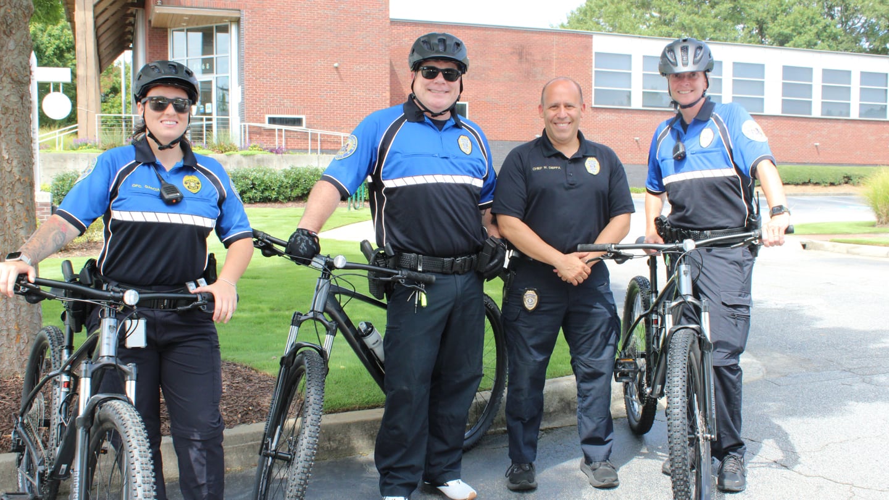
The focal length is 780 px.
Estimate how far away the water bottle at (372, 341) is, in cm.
407.0
